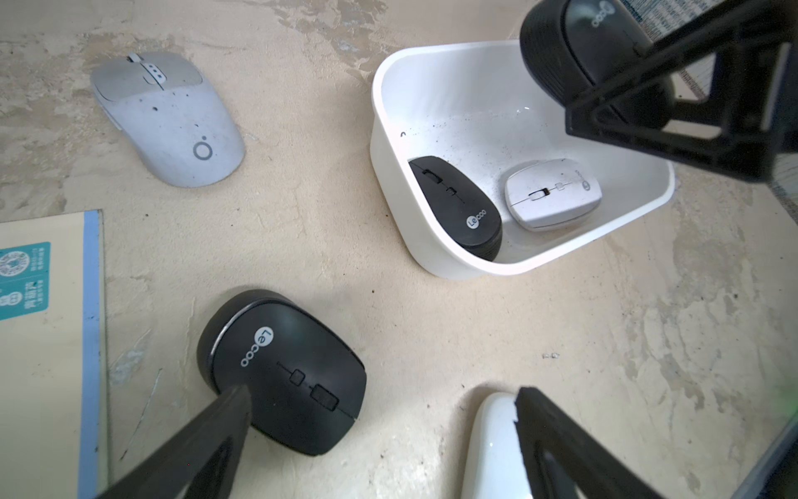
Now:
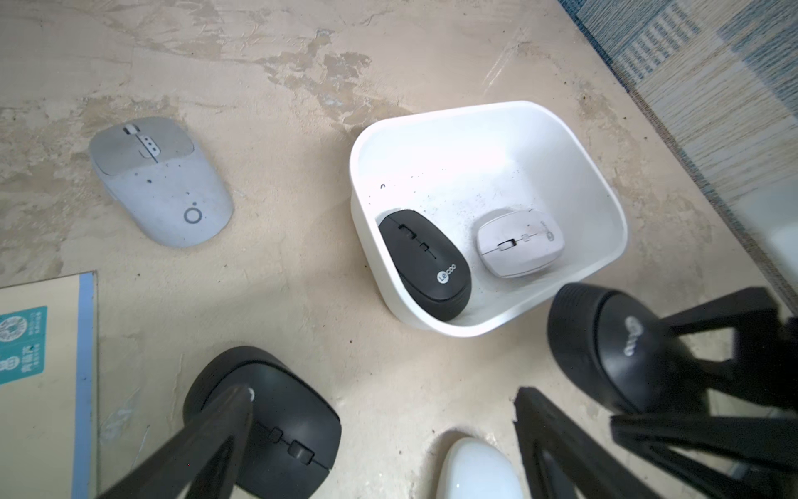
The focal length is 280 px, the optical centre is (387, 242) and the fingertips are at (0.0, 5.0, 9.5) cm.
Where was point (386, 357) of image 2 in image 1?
[411, 309]
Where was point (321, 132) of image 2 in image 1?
[336, 77]
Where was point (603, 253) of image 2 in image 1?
[644, 201]
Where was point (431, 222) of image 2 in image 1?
[458, 169]
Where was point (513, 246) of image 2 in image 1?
[545, 195]
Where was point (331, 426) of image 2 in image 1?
[356, 373]
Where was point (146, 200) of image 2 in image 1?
[153, 129]
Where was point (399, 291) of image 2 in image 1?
[431, 223]
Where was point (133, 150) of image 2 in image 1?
[137, 76]
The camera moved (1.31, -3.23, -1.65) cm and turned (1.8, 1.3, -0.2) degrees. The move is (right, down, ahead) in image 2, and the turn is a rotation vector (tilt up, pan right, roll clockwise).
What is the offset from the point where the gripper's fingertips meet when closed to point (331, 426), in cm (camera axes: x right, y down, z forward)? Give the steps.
Match in image 1: (356, 373)
Lens distortion: small, but non-square pixels can throw off triangulation
Estimated depth ~ 17.5 cm
Right of the camera ~ -3.4 cm
Down from the camera ~ 10.8 cm
Offset = (right, down, depth) - fingertips = (-3.4, 10.8, 17.5) - (0.0, 5.0, 9.5) = (-3.4, 5.8, 8.0) cm
Between the fingers? no
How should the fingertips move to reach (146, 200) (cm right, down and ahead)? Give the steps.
Match in image 1: (153, 129)
Lens distortion: small
Corrected for the turn = (153, 129) rotated by (-1.8, -1.3, 0.2) degrees = (145, 136)
Shift in y = 136 - 200 = -64 px
Pixels from centre = 136 - 242 = -106 px
Depth = (focal length * move down - pixels from centre * move ahead) / shift = (280 * (-3.23) - (-106) * (-1.65)) / (-64) = (-904.4 - 174.9) / (-64) = -1079.3 / (-64) = 16.9 cm
Right of the camera = (x - centre x) * depth / focal length = (146 - 387) * 16.9 / 280 = -14.5 cm
Down from the camera = (y - centre y) * depth / focal length = (200 - 242) * 16.9 / 280 = -2.5 cm
Offset = (right, down, depth) - fingertips = (-14.5, -2.5, 16.9) - (0.0, 5.0, 9.5) = (-14.5, -7.5, 7.4) cm
Between the fingers? no
